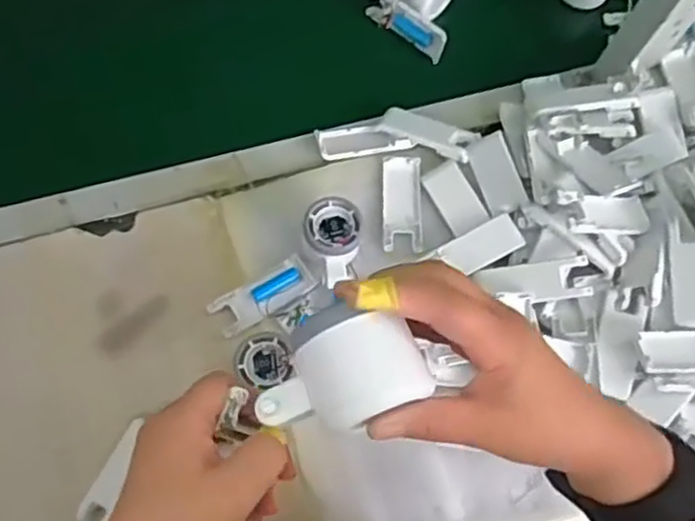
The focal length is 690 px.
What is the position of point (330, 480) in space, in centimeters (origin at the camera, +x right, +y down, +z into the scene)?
(-1.8, 20.2, 62.1)

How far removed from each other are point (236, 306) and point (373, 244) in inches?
6.04

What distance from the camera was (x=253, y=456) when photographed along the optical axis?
323 millimetres

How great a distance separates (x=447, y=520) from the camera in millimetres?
610

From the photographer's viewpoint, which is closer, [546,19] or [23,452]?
[23,452]

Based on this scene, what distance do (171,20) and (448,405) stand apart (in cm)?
50.0

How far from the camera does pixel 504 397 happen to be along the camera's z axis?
0.33 meters

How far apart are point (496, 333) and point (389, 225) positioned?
0.39 m

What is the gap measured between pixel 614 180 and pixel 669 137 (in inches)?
2.82

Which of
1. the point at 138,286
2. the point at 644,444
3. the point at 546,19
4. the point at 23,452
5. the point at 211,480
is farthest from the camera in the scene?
the point at 546,19

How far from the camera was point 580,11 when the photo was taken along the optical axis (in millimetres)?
855

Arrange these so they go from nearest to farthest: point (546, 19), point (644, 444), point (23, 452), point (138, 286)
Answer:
point (644, 444) → point (23, 452) → point (138, 286) → point (546, 19)

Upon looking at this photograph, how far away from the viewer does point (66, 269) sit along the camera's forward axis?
2.118 feet

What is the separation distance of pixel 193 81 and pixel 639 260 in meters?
0.46

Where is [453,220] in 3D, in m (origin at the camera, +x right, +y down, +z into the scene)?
(0.102, -0.039, 0.715)

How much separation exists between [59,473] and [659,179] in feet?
2.03

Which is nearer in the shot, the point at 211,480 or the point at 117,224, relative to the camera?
the point at 211,480

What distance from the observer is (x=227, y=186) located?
2.315 ft

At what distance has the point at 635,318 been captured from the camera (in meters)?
0.67

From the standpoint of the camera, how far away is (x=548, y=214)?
0.68m

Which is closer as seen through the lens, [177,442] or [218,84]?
[177,442]

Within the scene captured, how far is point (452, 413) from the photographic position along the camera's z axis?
0.33 meters

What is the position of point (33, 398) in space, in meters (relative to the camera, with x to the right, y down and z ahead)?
(-0.291, 0.127, 0.594)
